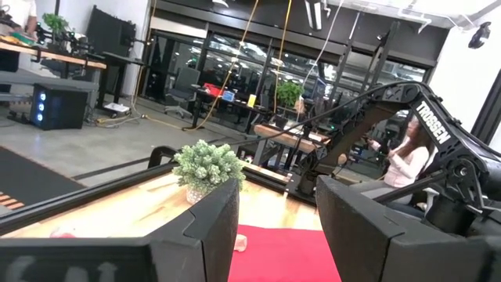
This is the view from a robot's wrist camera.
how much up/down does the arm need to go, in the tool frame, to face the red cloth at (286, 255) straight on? Down 30.2 cm.
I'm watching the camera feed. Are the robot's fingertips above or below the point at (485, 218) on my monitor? Above.
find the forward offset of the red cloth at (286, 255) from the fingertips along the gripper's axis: Around 27.5 cm.
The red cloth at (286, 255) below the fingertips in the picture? Yes.
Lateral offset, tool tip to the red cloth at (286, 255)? Right 5.0 cm.
